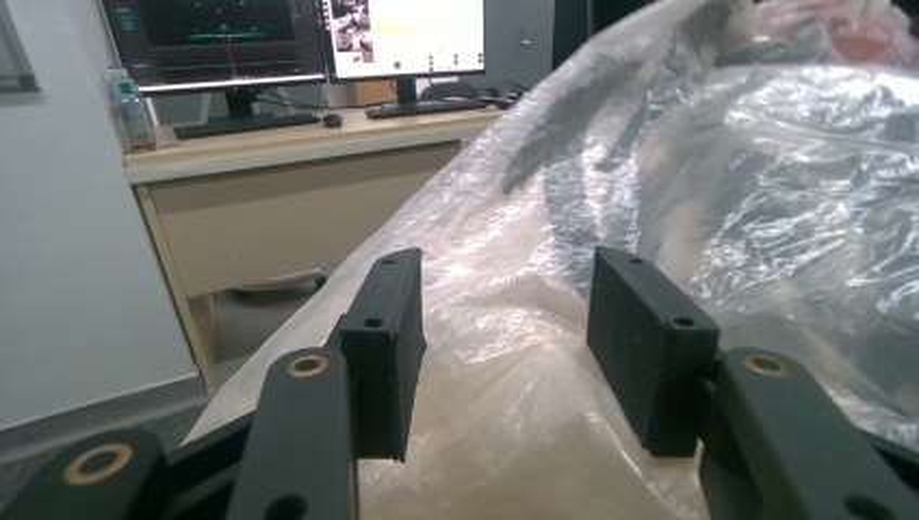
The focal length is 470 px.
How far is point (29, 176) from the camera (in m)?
1.074
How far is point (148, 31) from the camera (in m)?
1.403
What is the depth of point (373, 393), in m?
0.075
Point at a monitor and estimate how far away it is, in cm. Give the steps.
Location: (399, 40)
Edge pixels: (328, 50), (482, 50)
Apparent size = 482 - 328 = 154 px
True size ≈ 57.4 cm
Depth = focal length × true size / apparent size = 470 × 57.4 / 154 = 175.2 cm
